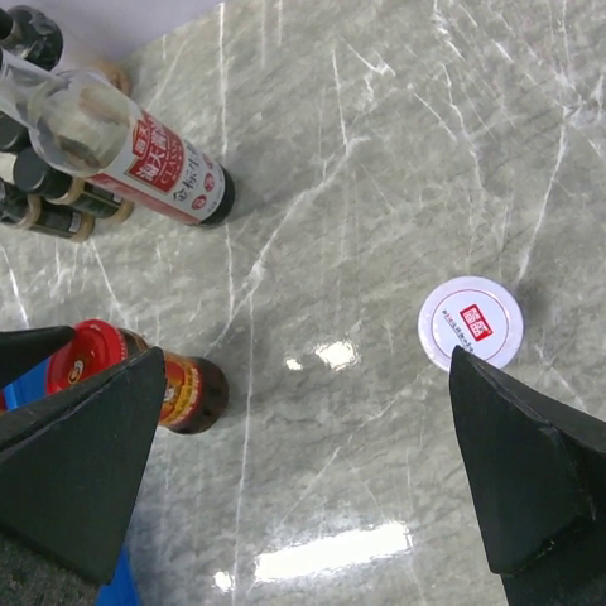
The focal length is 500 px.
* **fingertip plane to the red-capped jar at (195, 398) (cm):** 10.9
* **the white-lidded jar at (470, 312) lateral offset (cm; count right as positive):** +9.4
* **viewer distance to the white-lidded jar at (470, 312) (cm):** 29.7
